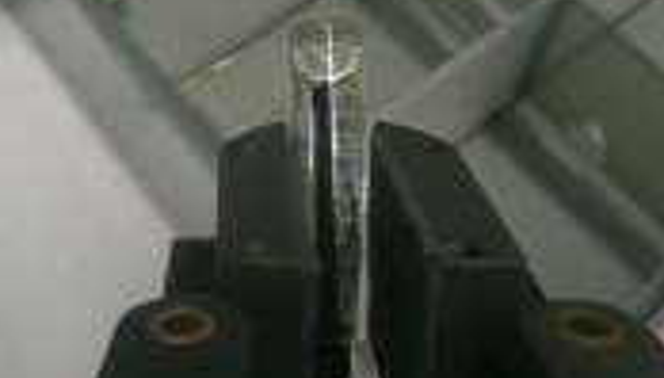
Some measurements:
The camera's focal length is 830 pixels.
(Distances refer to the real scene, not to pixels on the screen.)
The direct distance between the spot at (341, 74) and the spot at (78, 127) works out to 10 cm.
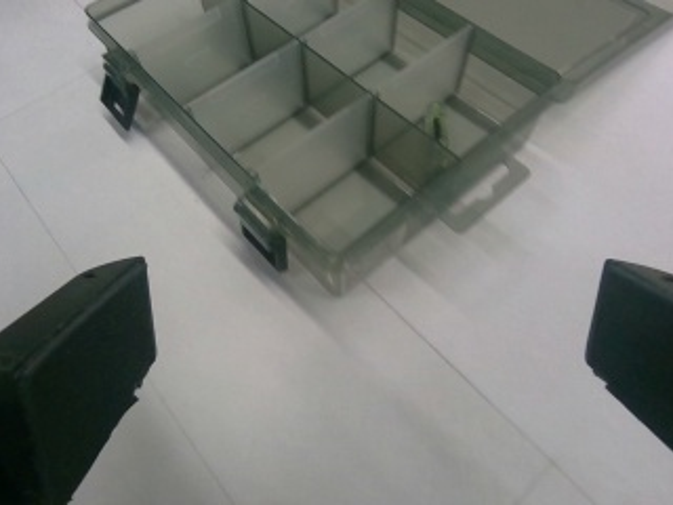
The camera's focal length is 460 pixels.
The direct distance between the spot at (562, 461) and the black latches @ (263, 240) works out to 14 cm.
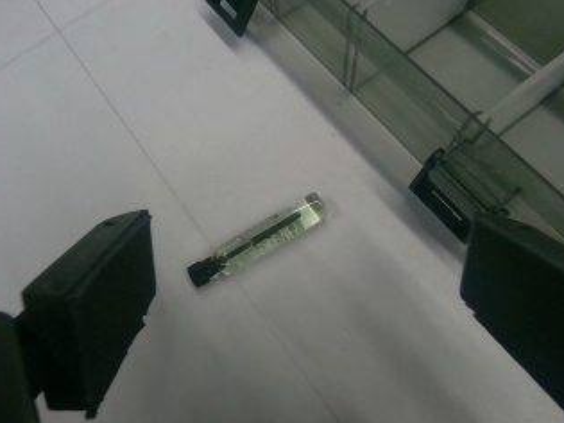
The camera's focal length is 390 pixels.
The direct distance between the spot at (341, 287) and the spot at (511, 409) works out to 6 cm.
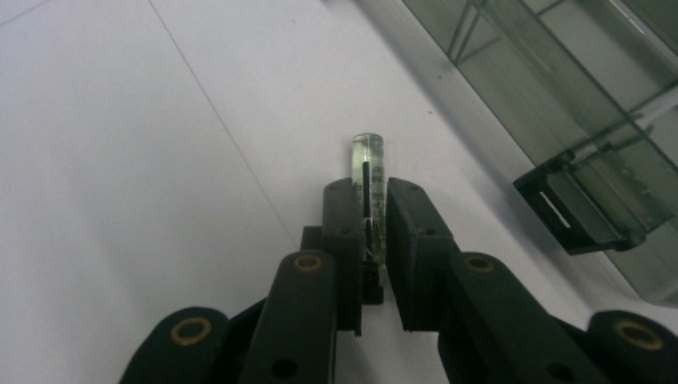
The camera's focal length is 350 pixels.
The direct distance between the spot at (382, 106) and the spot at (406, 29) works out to 3 cm.
